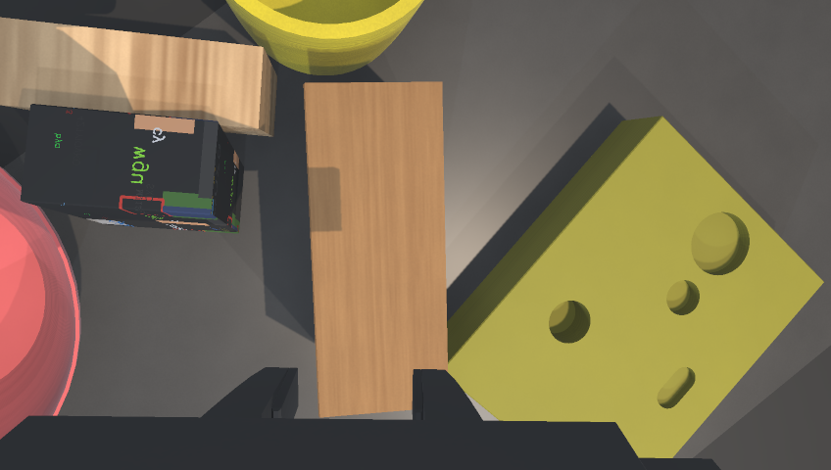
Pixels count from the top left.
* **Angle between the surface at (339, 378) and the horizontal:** 0°
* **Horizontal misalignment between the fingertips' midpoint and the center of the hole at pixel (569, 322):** 12.1 cm
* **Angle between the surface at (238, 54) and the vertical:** 90°
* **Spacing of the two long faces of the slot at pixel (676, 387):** 1.3 cm
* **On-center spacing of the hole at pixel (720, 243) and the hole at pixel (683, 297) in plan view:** 3.3 cm
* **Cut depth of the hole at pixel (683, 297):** 0.9 cm
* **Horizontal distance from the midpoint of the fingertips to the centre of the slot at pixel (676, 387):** 18.9 cm
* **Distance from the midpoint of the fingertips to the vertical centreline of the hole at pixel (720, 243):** 19.6 cm
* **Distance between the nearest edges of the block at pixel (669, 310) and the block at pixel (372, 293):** 0.8 cm
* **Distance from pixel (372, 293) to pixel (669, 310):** 16.8 cm
